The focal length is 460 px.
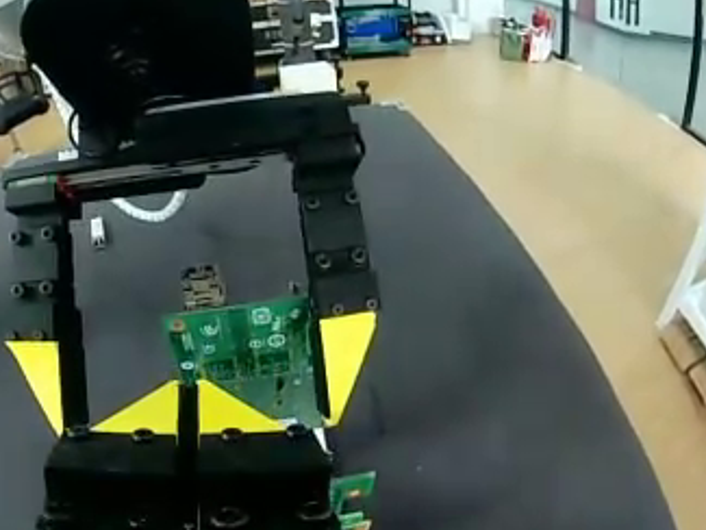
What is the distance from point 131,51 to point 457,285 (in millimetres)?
332

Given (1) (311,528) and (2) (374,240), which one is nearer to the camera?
(1) (311,528)

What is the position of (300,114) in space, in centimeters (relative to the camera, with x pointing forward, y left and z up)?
(15.6, 1.7, 5.3)

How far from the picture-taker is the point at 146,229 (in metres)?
0.46

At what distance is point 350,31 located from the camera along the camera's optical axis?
349.3 centimetres

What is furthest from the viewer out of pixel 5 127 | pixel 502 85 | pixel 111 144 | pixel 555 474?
pixel 502 85

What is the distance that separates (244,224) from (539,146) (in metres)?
2.21

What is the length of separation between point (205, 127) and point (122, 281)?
0.30 meters

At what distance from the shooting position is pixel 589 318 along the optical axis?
4.485 ft

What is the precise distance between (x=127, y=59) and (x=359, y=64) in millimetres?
3632

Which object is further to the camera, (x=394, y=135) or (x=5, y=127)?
(x=5, y=127)

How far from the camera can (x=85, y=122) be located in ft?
0.46

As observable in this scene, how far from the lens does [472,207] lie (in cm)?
48.5

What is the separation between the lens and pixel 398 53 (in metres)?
3.62

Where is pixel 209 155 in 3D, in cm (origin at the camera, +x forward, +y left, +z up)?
(15.0, 4.9, 3.8)

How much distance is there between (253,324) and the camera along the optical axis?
0.17 metres

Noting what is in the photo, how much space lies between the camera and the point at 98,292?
1.246 ft

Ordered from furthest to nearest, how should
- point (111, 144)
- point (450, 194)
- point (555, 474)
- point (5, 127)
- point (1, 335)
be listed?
1. point (5, 127)
2. point (450, 194)
3. point (1, 335)
4. point (555, 474)
5. point (111, 144)

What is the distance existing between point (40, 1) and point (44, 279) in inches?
3.92

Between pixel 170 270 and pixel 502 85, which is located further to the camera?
pixel 502 85

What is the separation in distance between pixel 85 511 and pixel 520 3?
5.04 metres

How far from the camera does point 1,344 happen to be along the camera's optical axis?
1.034 ft

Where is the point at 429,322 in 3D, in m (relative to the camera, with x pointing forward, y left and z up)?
(0.361, -0.062, -0.045)
